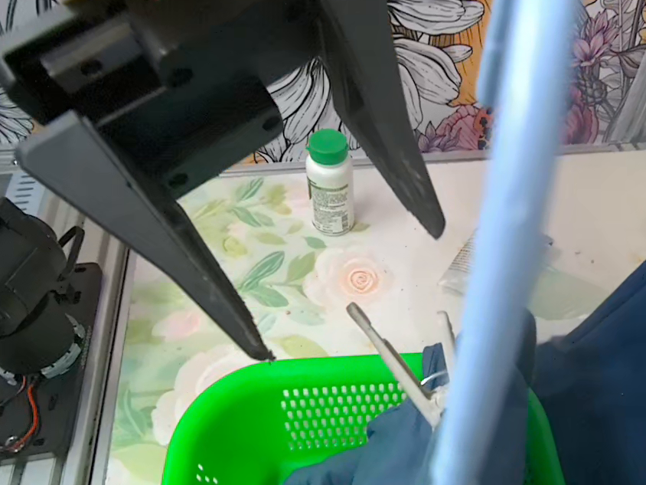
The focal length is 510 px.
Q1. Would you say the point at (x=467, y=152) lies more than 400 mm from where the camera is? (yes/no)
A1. yes

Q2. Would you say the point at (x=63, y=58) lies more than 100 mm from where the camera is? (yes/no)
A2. yes

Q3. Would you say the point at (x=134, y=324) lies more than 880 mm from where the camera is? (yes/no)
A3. no

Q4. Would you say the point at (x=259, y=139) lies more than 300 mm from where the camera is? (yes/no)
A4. no

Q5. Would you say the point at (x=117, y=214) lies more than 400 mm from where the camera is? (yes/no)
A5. no

